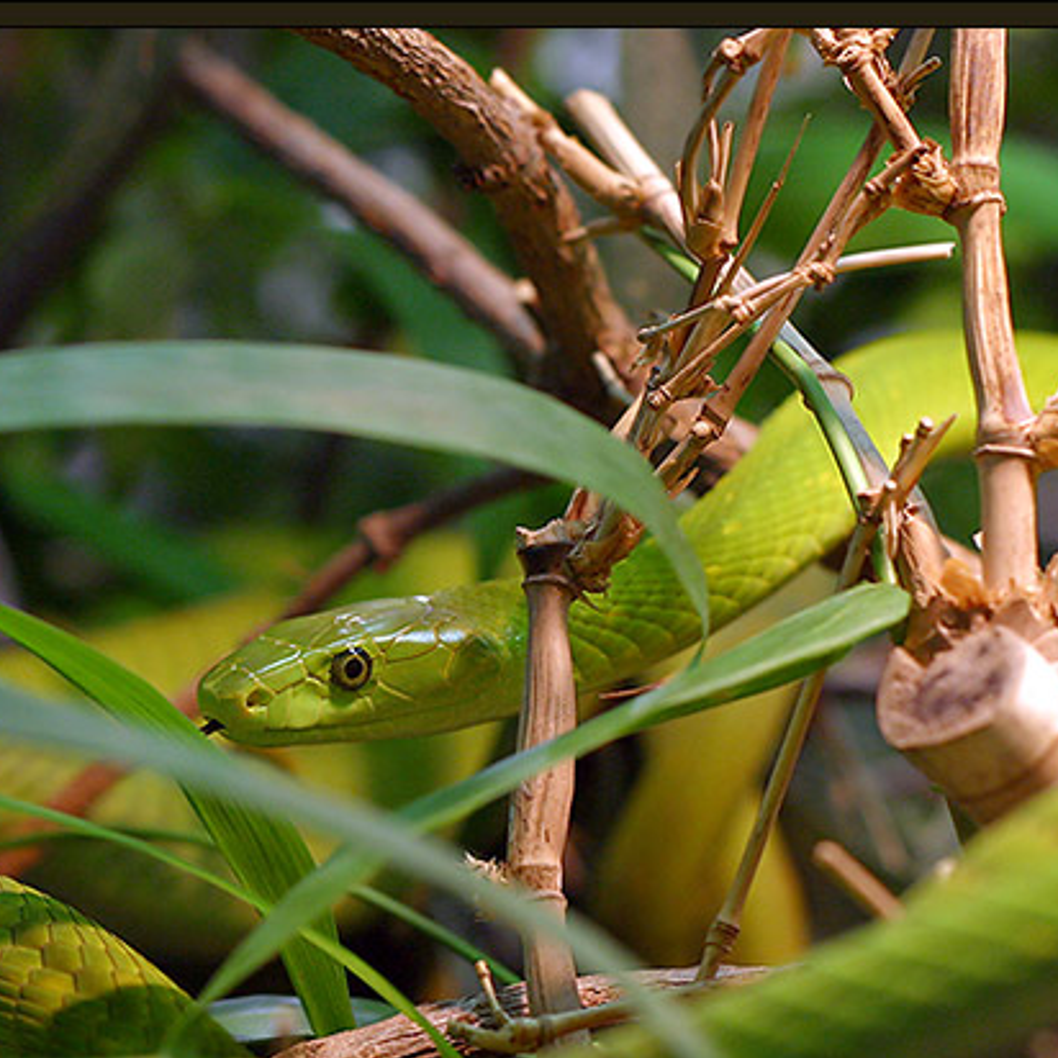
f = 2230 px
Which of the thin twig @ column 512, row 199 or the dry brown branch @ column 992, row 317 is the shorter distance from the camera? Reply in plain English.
The thin twig @ column 512, row 199 and the dry brown branch @ column 992, row 317 differ in depth, and the closer of them is the dry brown branch.

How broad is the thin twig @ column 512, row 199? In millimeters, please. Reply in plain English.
For the thin twig @ column 512, row 199, the width is 12 mm.

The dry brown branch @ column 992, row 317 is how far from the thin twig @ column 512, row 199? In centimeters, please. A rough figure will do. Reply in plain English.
The thin twig @ column 512, row 199 and the dry brown branch @ column 992, row 317 sit about 13 cm from each other.

